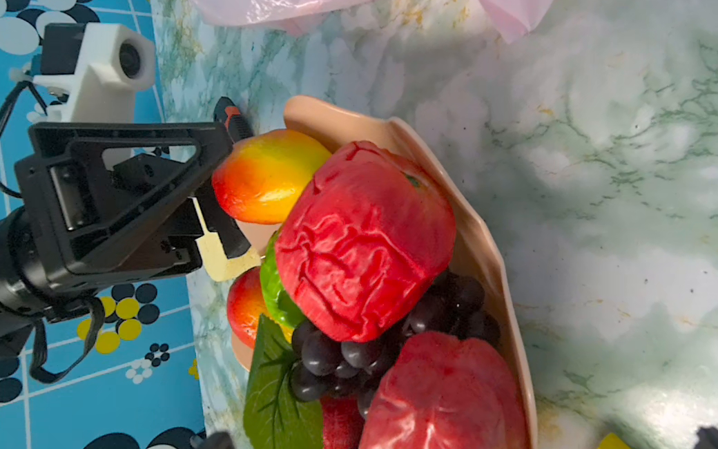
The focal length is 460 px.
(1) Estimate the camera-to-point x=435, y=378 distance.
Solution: roughly 6.2 in
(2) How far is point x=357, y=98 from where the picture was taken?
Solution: roughly 12.8 in
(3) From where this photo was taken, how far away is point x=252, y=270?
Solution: roughly 12.2 in
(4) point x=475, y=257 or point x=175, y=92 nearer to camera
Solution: point x=475, y=257
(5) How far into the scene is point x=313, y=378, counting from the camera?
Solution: roughly 9.1 in
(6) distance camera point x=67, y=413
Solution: roughly 29.0 in
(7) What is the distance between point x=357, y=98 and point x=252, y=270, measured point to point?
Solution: roughly 5.0 in
